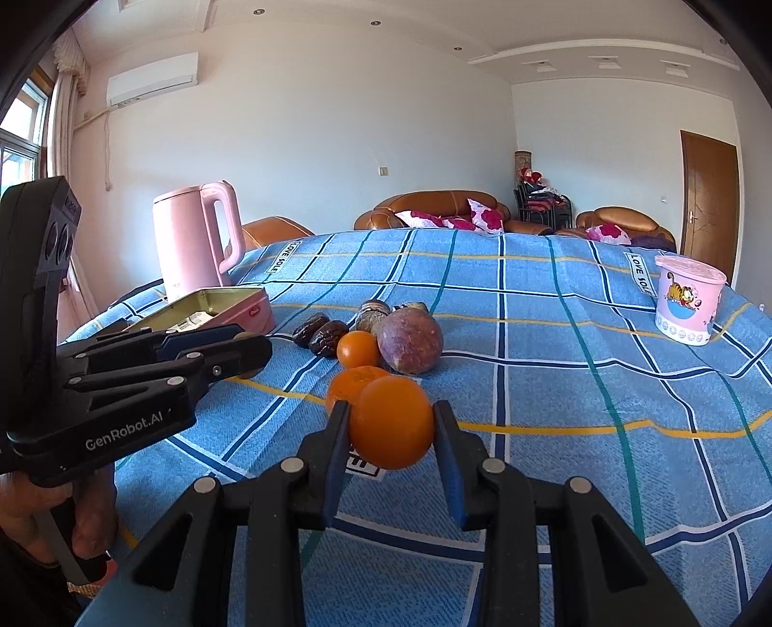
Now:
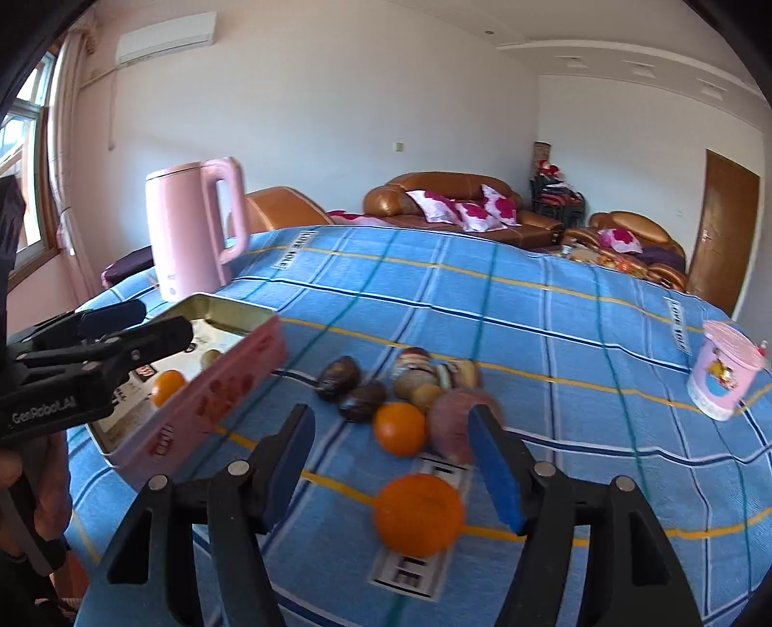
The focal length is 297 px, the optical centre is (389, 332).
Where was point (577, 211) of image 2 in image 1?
[564, 214]
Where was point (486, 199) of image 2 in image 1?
[473, 213]
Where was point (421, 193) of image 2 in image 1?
[408, 213]
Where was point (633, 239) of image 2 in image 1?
[621, 232]
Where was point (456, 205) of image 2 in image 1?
[444, 221]
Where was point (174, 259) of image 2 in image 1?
[179, 269]
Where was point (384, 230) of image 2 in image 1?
[359, 233]
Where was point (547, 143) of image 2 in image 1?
[527, 151]
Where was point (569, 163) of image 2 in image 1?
[551, 168]
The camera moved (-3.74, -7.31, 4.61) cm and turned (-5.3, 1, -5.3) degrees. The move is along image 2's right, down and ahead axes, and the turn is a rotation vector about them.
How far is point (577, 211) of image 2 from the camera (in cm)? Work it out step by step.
In image 1: (564, 214)
Lens distortion: too large to triangulate
Estimated depth ≈ 308.8 cm
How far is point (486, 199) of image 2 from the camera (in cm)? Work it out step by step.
In image 1: (473, 213)
Lens distortion: too large to triangulate
Estimated depth ≈ 274.2 cm
